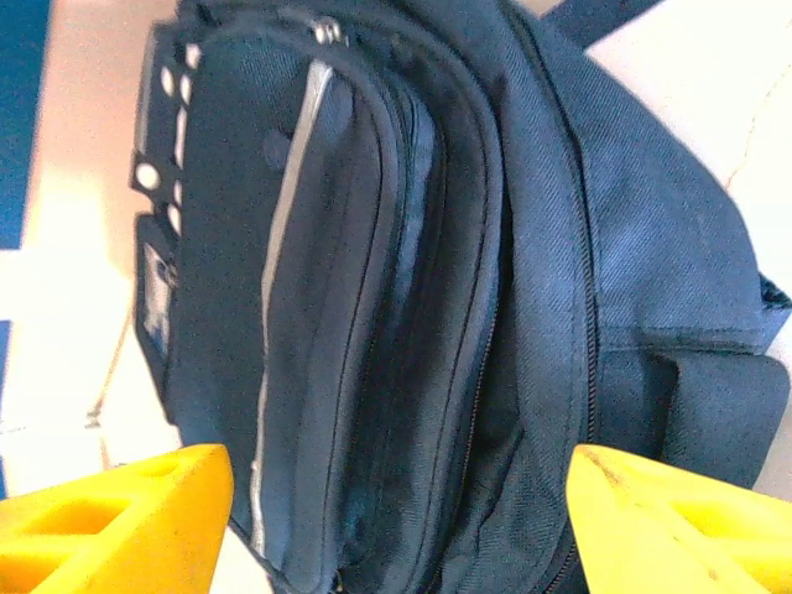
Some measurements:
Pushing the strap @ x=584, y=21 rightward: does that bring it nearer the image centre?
no
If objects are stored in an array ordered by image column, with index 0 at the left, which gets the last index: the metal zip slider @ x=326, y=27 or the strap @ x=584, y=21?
the strap
